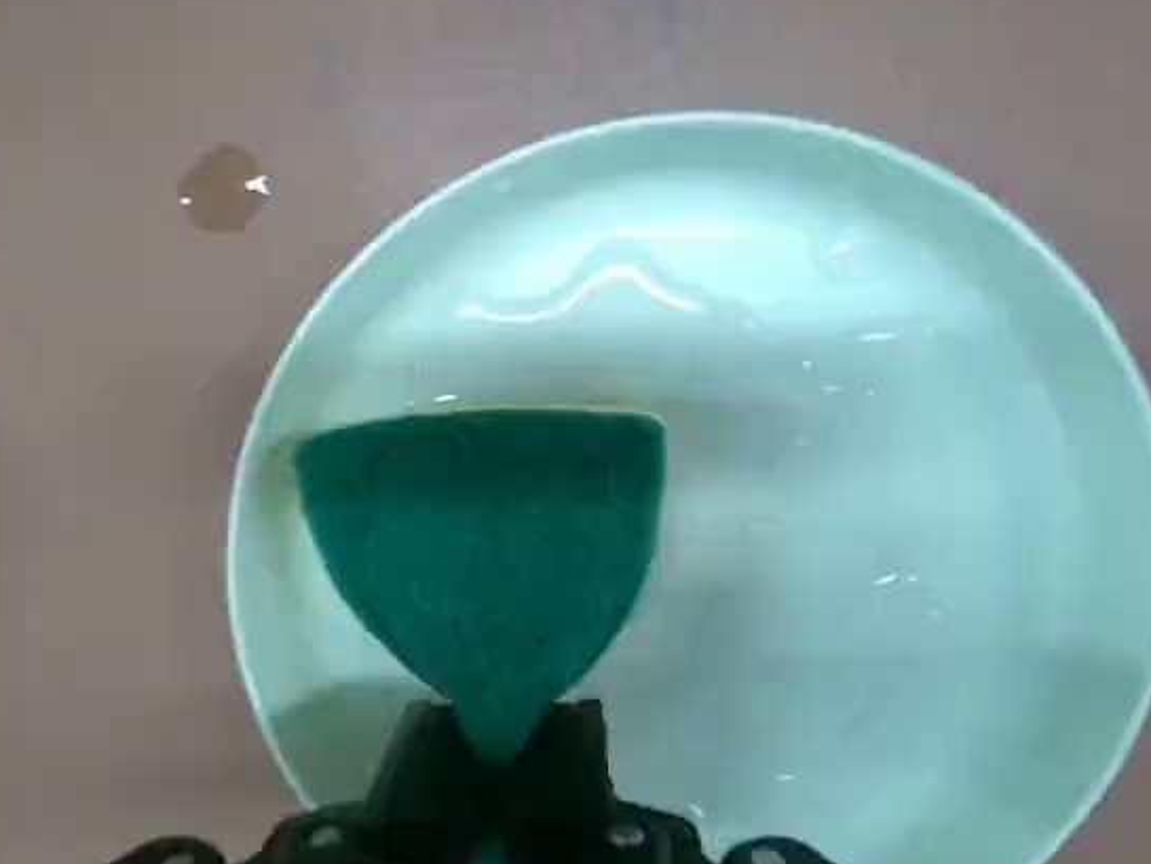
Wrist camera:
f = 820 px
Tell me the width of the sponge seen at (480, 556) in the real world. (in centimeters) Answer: 5.0 centimeters
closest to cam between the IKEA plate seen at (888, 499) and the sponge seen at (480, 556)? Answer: the sponge
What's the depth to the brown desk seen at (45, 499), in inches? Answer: 7.3 inches
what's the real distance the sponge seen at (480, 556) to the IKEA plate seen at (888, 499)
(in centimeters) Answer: 8.9 centimeters
